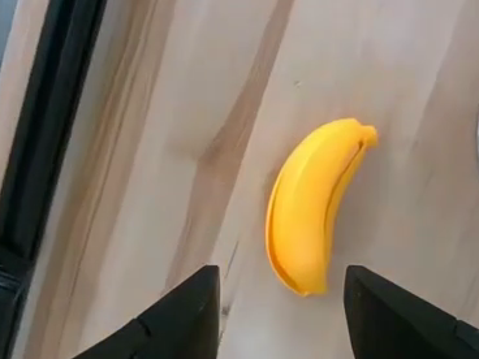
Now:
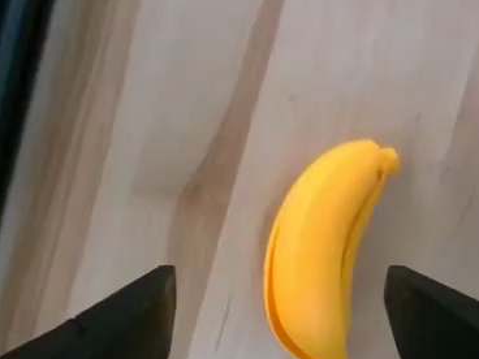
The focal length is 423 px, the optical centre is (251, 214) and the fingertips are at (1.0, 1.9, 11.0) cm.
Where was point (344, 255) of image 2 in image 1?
[327, 211]
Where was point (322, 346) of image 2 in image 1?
[308, 280]
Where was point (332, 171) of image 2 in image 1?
[321, 144]
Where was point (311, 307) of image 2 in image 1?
[301, 251]
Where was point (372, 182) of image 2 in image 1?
[354, 152]
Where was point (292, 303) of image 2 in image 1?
[286, 248]
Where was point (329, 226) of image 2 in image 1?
[317, 190]
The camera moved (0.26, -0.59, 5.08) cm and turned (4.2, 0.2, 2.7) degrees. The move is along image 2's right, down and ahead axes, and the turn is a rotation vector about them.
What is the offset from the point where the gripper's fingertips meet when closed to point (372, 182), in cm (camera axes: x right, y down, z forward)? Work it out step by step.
Match in image 1: (354, 152)
Lens distortion: small
Without the rotation = (354, 152) rotated by (-4.2, -0.2, -2.7) degrees = (349, 179)
Parallax in x = 349 - 372 = -23 px
Pixels from centre = 349 - 251 = 98 px
Depth = (focal length * move right - pixels from centre * move ahead) / parallax = (423 * 0.26 - 98 * 5.08) / (-23) = (109.98 - 497.84) / (-23) = -387.86 / (-23) = 16.9 cm
Right of the camera = (x - centre x) * depth / focal length = (372 - 251) * 16.9 / 423 = 4.8 cm
Down from the camera = (y - centre y) * depth / focal length = (182 - 214) * 16.9 / 423 = -1.3 cm
From the fingertips = (right, down, depth) - fingertips = (4.8, -1.3, 16.9) - (1.0, 1.9, 11.0) = (3.8, -3.2, 5.9) cm
Is that point where the fingertips would close? no
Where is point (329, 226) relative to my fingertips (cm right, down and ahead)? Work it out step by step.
Match in image 1: (317, 190)
Lens distortion: small, but the parallax is too slight for a reliable depth
Depth by eye: about 15.8 cm
Right of the camera = (x - centre x) * depth / focal length = (329 - 251) * 15.8 / 423 = 2.9 cm
Down from the camera = (y - centre y) * depth / focal length = (226 - 214) * 15.8 / 423 = 0.4 cm
From the fingertips = (right, down, depth) - fingertips = (2.9, 0.4, 15.8) - (1.0, 1.9, 11.0) = (1.9, -1.5, 4.8) cm
Is that point where the fingertips would close? no
